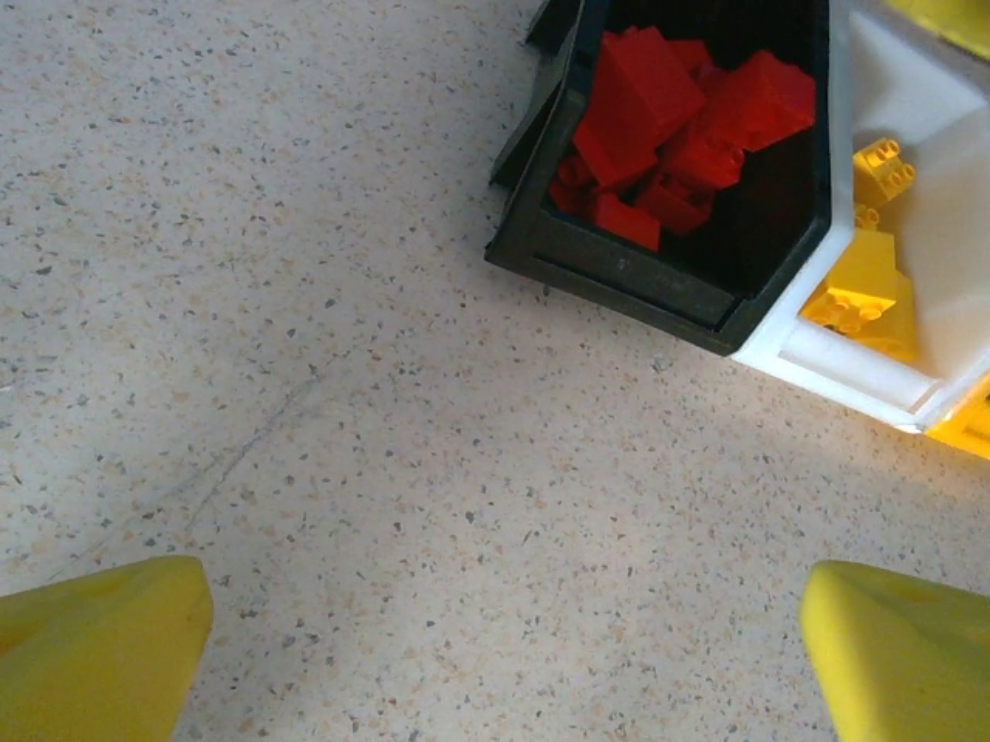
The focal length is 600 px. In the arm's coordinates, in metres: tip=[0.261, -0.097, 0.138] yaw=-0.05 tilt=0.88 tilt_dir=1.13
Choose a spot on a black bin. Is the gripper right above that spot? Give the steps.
Black bin: at (706, 289)
Spot straight below the gripper: (347, 579)
Gap right in the picture ≈ 0.127 m
Gap up in the picture ≈ 0.115 m
Picture right, in the arm's axes = (cos(yaw), sin(yaw)) = (cos(-0.05), sin(-0.05)) = (0.999, -0.050)
Picture up, in the arm's axes = (-sin(yaw), cos(yaw)) = (0.050, 0.999)
Move = gap right × picture right + gap up × picture up = 0.127 × (0.999, -0.050) + 0.115 × (0.050, 0.999) = (0.133, 0.109) m
New position = tip + move = (0.261, -0.097) + (0.133, 0.109) = (0.394, 0.012) m
Length of the move = √(0.133² + 0.109²) = 0.172 m
Lined up (within 0.02 m)? 0.172 ≥ 0.02, so no
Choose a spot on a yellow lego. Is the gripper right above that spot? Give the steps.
Yellow lego: at (882, 176)
Spot straight below the gripper: (347, 579)
Gap right in the picture ≈ 0.262 m
Gap up in the picture ≈ 0.209 m
Picture right, in the arm's axes = (cos(yaw), sin(yaw)) = (cos(-0.05), sin(-0.05)) = (0.999, -0.050)
Picture up, in the arm's axes = (-sin(yaw), cos(yaw)) = (0.050, 0.999)
Move = gap right × picture right + gap up × picture up = 0.262 × (0.999, -0.050) + 0.209 × (0.050, 0.999) = (0.272, 0.196) m
New position = tip + move = (0.261, -0.097) + (0.272, 0.196) = (0.533, 0.099) m
Length of the move = √(0.272² + 0.196²) = 0.335 m
Lined up (within 0.02 m)? 0.335 ≥ 0.02, so no
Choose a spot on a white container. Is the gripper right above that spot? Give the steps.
White container: at (902, 85)
Spot straight below the gripper: (347, 579)
Gap right in the picture ≈ 0.254 m
Gap up in the picture ≈ 0.247 m
Picture right, in the arm's axes = (cos(yaw), sin(yaw)) = (cos(-0.05), sin(-0.05)) = (0.999, -0.050)
Picture up, in the arm's axes = (-sin(yaw), cos(yaw)) = (0.050, 0.999)
Move = gap right × picture right + gap up × picture up = 0.254 × (0.999, -0.050) + 0.247 × (0.050, 0.999) = (0.266, 0.234) m
New position = tip + move = (0.261, -0.097) + (0.266, 0.234) = (0.527, 0.137) m
Length of the move = √(0.266² + 0.234²) = 0.354 m
Lined up (within 0.02 m)? 0.354 ≥ 0.02, so no
